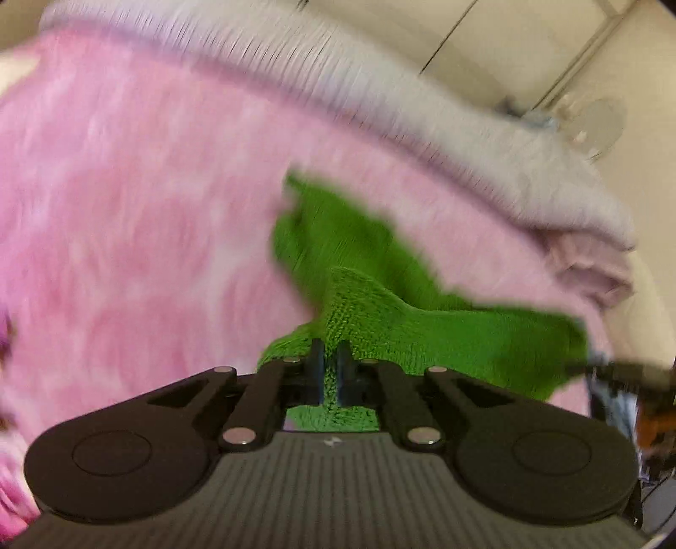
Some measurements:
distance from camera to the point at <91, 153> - 29.4 cm.
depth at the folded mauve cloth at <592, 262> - 73.2 cm.
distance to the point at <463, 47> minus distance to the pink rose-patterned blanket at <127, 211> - 122.5 cm.
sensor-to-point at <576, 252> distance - 73.2 cm.
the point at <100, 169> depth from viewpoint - 29.0 cm.
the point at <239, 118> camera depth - 47.4 cm.
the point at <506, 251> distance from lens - 67.8 cm.
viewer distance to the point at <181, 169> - 35.5 cm.
